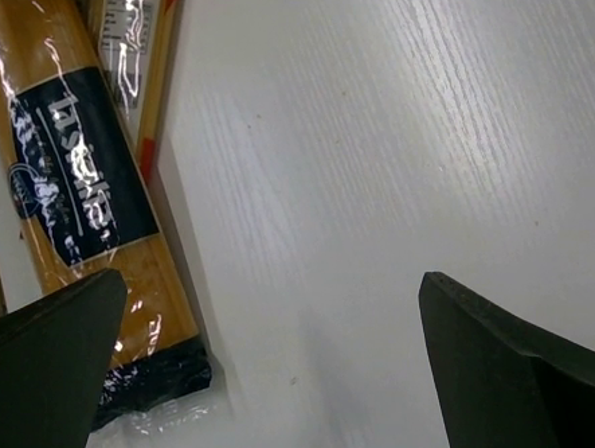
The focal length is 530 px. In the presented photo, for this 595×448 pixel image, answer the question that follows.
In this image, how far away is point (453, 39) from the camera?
0.823 feet

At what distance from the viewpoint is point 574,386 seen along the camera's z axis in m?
0.071

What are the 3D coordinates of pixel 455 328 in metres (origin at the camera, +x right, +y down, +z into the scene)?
(0.035, 0.023, 0.118)

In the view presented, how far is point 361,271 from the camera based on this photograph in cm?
26.3

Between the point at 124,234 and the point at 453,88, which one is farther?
the point at 124,234

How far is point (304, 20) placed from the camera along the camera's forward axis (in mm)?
282

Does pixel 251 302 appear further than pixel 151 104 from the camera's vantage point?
No

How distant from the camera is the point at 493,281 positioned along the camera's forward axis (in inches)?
9.42

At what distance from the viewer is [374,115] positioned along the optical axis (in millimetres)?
264

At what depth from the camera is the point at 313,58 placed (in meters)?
0.279

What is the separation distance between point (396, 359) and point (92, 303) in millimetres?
166

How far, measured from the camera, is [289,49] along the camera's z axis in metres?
0.285

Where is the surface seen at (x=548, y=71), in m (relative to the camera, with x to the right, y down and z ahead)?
(0.112, -0.068, 0.234)

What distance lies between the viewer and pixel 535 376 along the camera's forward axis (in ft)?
0.261

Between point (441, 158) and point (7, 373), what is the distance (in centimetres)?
20.7

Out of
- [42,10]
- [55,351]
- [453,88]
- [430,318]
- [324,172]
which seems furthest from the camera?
[42,10]

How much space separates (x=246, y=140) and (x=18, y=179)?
131mm

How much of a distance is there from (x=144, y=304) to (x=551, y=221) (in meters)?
0.205

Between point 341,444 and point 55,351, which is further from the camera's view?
point 341,444

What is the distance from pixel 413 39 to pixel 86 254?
20.4 centimetres

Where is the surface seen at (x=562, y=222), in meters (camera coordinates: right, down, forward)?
(0.115, -0.001, 0.229)

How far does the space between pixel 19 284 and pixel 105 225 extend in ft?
0.389

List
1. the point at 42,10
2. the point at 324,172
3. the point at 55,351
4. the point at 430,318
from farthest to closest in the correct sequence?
the point at 42,10 > the point at 324,172 > the point at 430,318 > the point at 55,351
